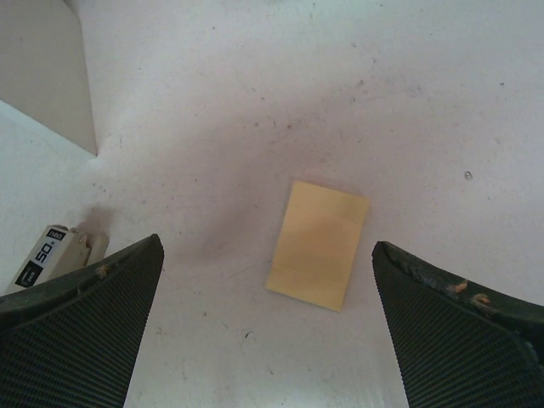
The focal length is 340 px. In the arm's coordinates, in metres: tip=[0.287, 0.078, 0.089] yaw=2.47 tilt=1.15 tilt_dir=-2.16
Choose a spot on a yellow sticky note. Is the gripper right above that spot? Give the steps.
Yellow sticky note: at (310, 271)
Spot straight below the gripper: (289, 264)
Error right in the picture ≈ 0.013 m
Error up in the picture ≈ -0.005 m
Picture right, in the arm's axes = (cos(yaw), sin(yaw)) = (cos(2.47), sin(2.47)) = (-0.783, 0.622)
Picture up, in the arm's axes = (-sin(yaw), cos(yaw)) = (-0.622, -0.783)
Move = error right × picture right + error up × picture up = 0.013 × (-0.783, 0.622) + (-0.005) × (-0.622, -0.783) = (-0.007, 0.012) m
Goal = tip + move = (0.287, 0.078) + (-0.007, 0.012) = (0.280, 0.090) m
Distance to move = √((-0.007)² + 0.012²) = 0.014 m
Lined up (within 0.02 m)? 0.014 < 0.02, so yes
